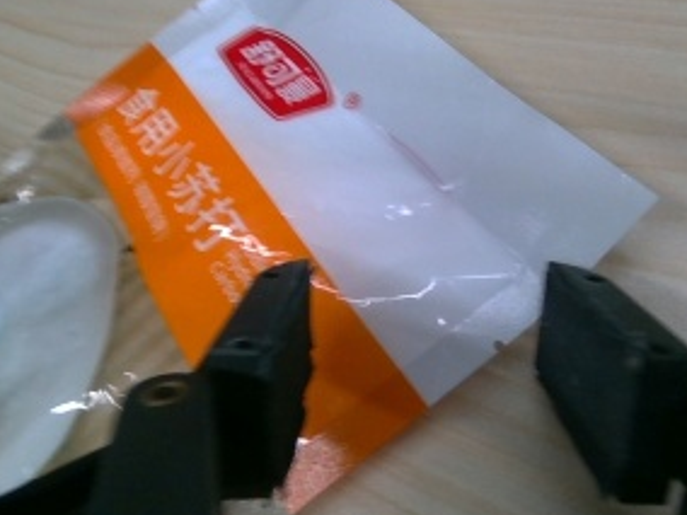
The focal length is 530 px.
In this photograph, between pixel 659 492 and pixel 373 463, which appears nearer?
pixel 659 492

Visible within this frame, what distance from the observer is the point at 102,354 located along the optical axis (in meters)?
0.131

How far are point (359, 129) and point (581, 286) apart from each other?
77 millimetres

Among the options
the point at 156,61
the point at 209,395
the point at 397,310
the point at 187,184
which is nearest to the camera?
the point at 209,395

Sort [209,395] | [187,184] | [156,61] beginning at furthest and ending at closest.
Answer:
1. [156,61]
2. [187,184]
3. [209,395]

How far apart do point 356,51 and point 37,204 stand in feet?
0.343

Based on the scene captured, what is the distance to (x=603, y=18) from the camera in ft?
0.426

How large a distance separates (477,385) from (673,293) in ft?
0.145

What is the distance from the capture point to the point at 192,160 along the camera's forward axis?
0.467 feet

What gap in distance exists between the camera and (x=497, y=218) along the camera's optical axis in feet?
0.393

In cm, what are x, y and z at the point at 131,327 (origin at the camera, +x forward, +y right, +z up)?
(13.1, -5.1, -1.7)

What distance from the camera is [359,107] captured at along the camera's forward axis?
14.1cm

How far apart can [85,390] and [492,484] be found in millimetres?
94

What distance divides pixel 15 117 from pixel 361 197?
15.5 cm

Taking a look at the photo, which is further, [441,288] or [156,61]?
[156,61]

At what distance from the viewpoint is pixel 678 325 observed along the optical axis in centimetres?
10.0

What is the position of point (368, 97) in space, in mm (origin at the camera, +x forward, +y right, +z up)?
(142, 7, 43)

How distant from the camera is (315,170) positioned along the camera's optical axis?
13.2cm

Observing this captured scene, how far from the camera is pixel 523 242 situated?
0.116 meters

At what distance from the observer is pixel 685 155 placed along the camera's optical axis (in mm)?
111

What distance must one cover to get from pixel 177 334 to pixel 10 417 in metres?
0.062

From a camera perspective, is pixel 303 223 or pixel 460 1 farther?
pixel 460 1

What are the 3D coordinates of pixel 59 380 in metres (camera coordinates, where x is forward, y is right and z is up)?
(0.133, -0.070, -0.030)
